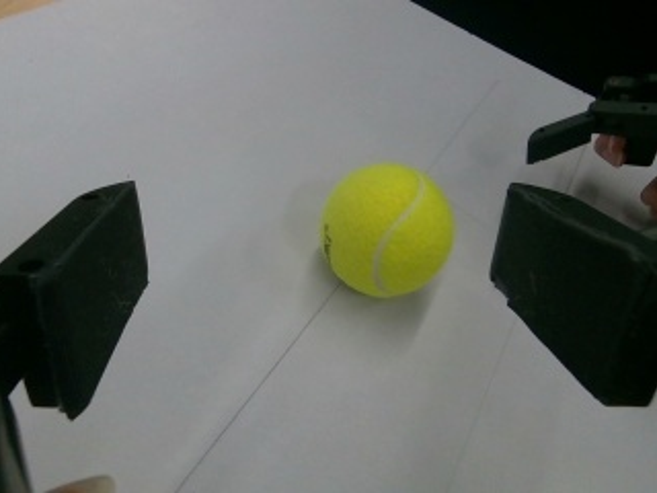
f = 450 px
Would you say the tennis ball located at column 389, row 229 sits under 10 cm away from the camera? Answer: No.
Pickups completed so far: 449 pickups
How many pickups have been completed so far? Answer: 449 pickups have been completed so far.
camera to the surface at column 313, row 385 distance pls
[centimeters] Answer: 20.7
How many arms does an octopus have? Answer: Eight arms
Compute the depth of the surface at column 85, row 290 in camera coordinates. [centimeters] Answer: 7.4
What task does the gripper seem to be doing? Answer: Picking up a tennis ball
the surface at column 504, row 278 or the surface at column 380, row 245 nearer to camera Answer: surface at column 504, row 278
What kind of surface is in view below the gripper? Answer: A flat, whitish surface with thin lines
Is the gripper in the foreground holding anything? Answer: No, its jaws are open and empty
